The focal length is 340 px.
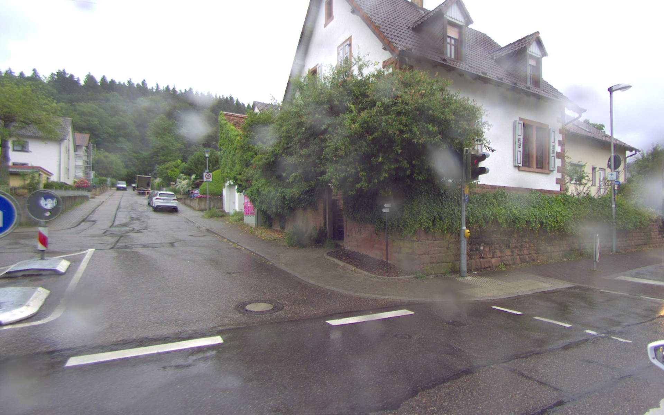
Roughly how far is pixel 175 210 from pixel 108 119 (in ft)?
75.4

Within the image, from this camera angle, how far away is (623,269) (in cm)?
942

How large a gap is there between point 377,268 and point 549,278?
4152 mm

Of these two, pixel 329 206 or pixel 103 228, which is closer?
pixel 103 228

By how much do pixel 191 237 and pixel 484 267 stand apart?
10549 mm

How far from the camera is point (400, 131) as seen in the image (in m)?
7.26

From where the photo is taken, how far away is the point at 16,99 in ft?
57.3

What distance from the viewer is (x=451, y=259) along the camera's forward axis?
8.83 metres

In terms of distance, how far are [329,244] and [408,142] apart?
14.3ft

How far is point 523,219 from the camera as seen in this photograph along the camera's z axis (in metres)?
10.6

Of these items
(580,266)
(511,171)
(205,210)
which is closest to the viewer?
(580,266)

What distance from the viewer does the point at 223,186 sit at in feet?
79.8

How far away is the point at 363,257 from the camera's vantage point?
9287 millimetres

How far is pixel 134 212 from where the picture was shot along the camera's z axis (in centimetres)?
562

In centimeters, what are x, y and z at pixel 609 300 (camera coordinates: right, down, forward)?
(1070, 337, 1327)

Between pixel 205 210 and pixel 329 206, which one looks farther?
pixel 205 210

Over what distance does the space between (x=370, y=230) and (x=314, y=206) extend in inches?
124

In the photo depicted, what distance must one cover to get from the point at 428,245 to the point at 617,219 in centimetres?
1057

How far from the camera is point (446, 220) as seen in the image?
339 inches

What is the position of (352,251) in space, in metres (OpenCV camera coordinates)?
(0.54, 1.16, 9.91)

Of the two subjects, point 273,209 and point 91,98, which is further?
point 273,209

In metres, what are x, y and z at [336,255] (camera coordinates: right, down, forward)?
(0.06, 1.23, 9.50)

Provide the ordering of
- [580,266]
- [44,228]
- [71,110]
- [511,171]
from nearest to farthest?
[71,110] → [44,228] → [580,266] → [511,171]
